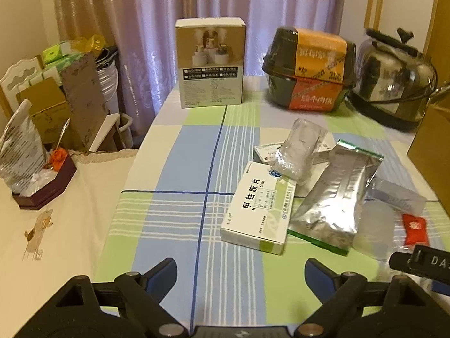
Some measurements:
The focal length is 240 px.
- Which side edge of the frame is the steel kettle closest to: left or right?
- Right
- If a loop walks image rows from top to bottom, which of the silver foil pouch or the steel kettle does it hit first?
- The steel kettle
